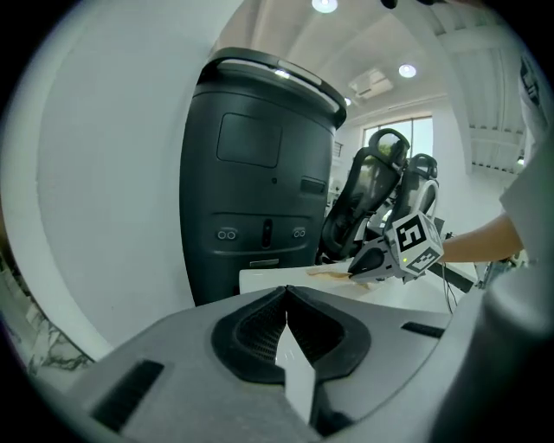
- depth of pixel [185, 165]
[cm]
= 25.7
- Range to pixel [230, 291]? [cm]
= 39.6
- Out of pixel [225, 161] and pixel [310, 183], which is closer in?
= pixel [225, 161]
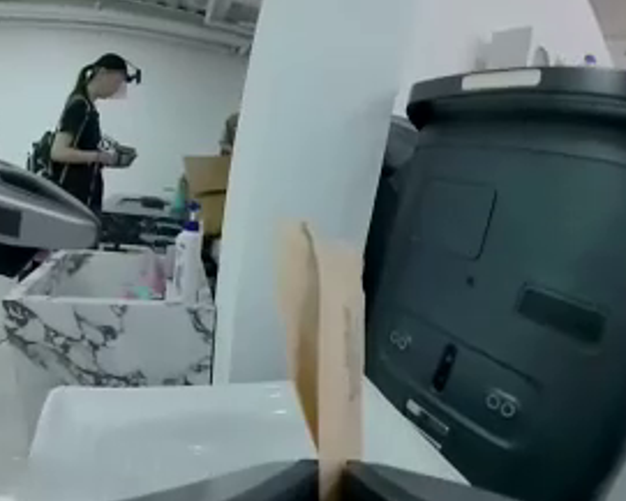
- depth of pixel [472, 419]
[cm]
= 48.5
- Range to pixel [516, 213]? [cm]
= 46.9
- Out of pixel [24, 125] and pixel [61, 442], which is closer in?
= pixel [61, 442]
